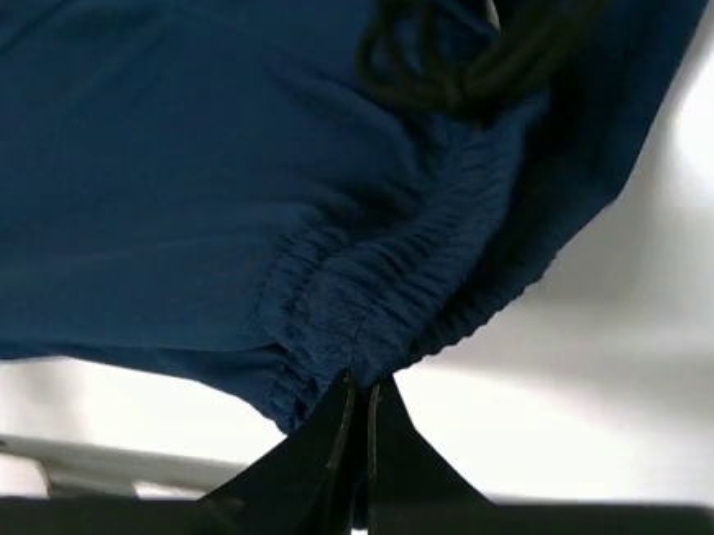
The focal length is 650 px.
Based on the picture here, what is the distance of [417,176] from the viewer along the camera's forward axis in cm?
24.0

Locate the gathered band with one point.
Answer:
[378,301]

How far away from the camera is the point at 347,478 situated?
0.270 ft

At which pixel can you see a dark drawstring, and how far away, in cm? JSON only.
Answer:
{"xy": [491, 38], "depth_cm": 21.1}

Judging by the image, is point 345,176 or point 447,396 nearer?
point 345,176

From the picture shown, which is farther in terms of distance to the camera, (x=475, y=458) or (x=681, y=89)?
(x=475, y=458)

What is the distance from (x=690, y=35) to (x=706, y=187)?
4.7cm

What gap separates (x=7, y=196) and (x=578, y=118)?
332 mm

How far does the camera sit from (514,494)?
0.973 feet

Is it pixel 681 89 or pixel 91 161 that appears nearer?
pixel 681 89

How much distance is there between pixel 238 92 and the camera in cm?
29.6

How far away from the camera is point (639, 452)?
247mm

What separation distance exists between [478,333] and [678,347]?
0.274ft

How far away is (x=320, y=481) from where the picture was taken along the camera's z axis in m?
0.08

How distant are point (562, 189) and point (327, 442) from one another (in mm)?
148

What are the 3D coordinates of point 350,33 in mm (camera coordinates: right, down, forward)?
(-2, -90, 254)

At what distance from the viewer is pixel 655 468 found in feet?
0.80

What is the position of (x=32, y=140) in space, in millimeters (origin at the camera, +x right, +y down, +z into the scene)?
(-189, -74, 388)

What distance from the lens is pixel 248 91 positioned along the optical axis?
0.961ft
